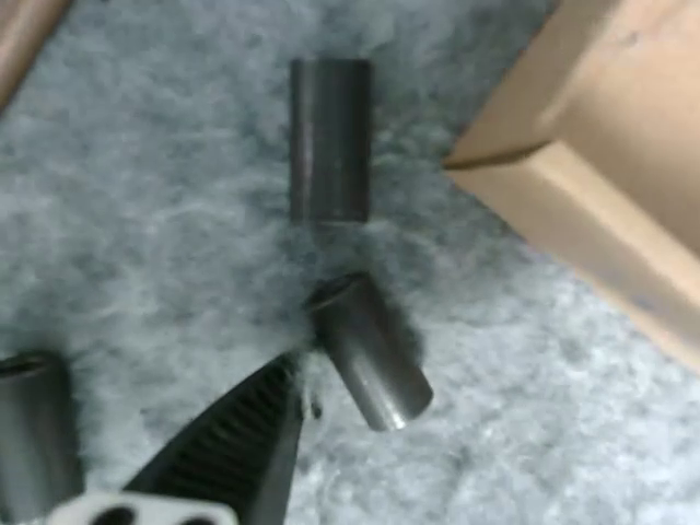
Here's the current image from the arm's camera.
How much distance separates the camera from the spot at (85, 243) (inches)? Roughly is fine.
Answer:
4 inches.
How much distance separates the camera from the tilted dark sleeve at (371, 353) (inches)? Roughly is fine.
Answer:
5 inches.
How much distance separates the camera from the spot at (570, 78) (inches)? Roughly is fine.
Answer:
3 inches.
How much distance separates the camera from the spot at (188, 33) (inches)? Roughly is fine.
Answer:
4 inches.
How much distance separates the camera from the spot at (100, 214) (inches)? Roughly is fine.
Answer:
4 inches.
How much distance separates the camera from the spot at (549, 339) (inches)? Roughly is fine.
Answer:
5 inches.
